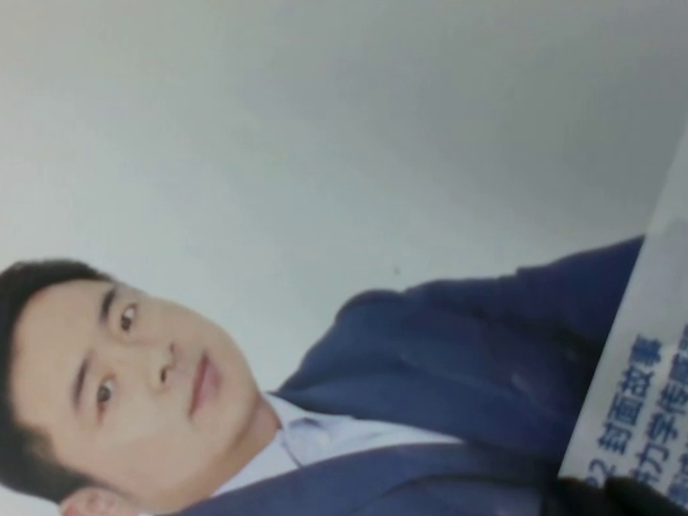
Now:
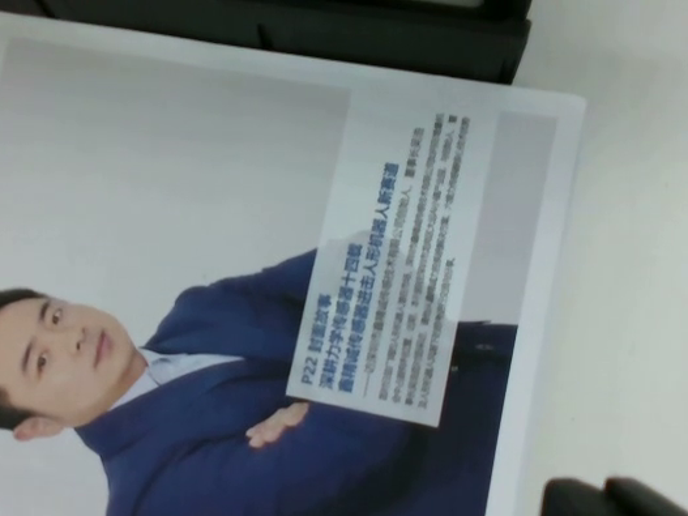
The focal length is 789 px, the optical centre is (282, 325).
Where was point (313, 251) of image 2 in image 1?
[635, 243]
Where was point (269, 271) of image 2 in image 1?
[531, 275]
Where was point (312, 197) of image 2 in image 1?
[647, 121]
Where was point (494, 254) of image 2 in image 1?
out of view
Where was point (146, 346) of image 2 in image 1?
[280, 393]
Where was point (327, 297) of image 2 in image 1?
[653, 343]
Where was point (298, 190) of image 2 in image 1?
[616, 101]
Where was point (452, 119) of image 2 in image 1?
out of view
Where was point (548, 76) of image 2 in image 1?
out of view
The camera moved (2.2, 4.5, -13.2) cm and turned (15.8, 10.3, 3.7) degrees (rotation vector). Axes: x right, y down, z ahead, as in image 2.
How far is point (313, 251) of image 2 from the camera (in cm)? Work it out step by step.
Match in image 1: (635, 243)
Lens distortion: small
Without the rotation = (635, 243) rotated by (-15.8, -10.3, -3.7) degrees = (478, 444)
Disparity in y = 444 − 251 = 193 px
Pixels from centre = 444 − 325 = 119 px
Depth = (focal length × move down − pixels from centre × move ahead) ÷ disparity = (789 × 4.5 − 119 × (-13.2)) ÷ 193 = (3550.5 − (-1570.8)) ÷ 193 = 5121.3 ÷ 193 = 26.5 cm
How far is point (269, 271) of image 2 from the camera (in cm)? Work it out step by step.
Match in image 1: (531, 275)
Lens distortion: small
Without the rotation = (531, 275) rotated by (-15.8, -10.3, -3.7) degrees = (388, 482)
Disparity in y = 482 − 271 = 211 px
Pixels from centre = 482 − 325 = 157 px
Depth = (focal length × move down − pixels from centre × move ahead) ÷ disparity = (789 × 4.5 − 157 × (-13.2)) ÷ 211 = (3550.5 − (-2072.4)) ÷ 211 = 5622.9 ÷ 211 = 26.6 cm
